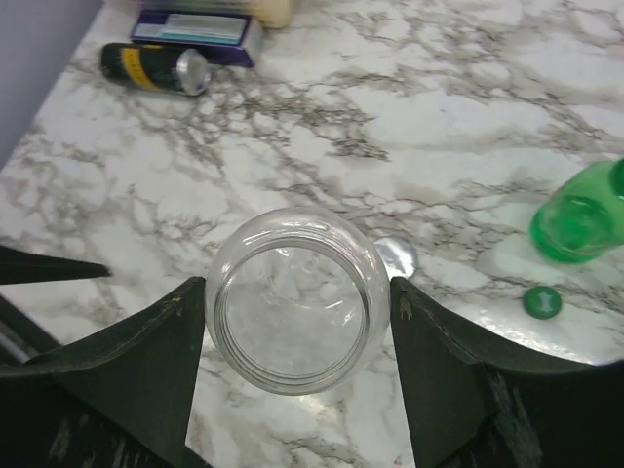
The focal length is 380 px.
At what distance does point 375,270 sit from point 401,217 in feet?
0.868

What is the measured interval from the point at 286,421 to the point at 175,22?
0.513m

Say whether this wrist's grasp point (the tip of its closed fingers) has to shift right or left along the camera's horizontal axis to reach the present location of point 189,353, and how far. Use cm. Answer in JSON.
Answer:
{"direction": "left", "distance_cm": 3.4}

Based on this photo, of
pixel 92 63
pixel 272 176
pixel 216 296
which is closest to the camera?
pixel 216 296

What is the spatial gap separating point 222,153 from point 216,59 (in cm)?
13.6

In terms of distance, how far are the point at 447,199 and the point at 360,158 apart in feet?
0.347

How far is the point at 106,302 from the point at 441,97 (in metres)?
0.472

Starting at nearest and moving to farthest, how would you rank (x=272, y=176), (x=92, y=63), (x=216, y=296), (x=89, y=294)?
(x=216, y=296), (x=272, y=176), (x=89, y=294), (x=92, y=63)

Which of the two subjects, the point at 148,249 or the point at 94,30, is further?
the point at 94,30

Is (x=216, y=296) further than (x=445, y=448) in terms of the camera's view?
Yes

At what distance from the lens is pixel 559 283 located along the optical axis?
0.351m

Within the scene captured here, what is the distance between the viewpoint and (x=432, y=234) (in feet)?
1.286

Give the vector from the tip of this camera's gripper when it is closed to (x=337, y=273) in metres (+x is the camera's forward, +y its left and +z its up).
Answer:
(0.001, -0.015, 0.005)

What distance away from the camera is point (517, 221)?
1.224 feet

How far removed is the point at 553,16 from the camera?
414 millimetres

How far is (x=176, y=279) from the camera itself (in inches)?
18.07

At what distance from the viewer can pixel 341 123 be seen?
0.451 metres

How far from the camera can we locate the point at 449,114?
418 mm

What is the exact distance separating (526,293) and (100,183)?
1.767 feet

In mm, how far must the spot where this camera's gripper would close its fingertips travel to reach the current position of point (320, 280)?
9

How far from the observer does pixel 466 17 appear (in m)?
0.442

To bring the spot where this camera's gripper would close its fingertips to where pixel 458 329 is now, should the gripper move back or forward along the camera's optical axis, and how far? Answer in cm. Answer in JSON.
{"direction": "back", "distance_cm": 5.8}

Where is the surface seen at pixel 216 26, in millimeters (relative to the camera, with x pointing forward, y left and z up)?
(485, 125, 268)

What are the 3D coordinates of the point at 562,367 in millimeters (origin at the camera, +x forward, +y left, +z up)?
(63, -41, -22)

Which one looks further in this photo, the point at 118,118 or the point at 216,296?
the point at 118,118

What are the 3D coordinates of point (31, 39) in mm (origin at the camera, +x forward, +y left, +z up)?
(583, 436, 303)

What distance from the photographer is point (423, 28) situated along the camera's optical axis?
45.3 centimetres
